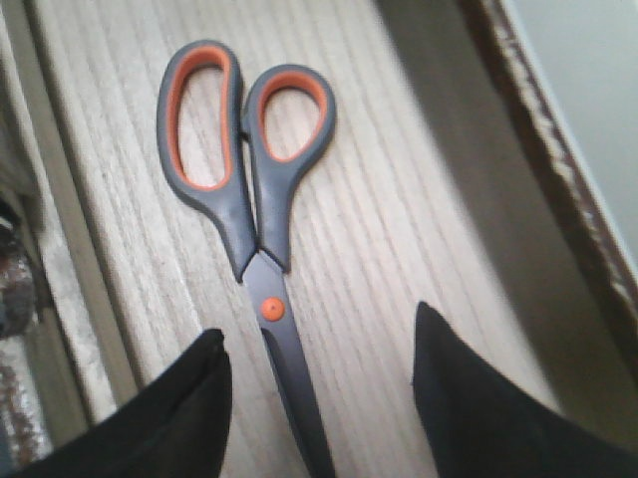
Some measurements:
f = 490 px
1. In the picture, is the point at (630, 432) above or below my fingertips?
below
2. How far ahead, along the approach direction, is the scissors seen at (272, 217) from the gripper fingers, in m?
approximately 0.093 m
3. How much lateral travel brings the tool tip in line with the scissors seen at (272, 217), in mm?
left by 22 mm
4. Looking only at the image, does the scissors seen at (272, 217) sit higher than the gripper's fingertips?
yes
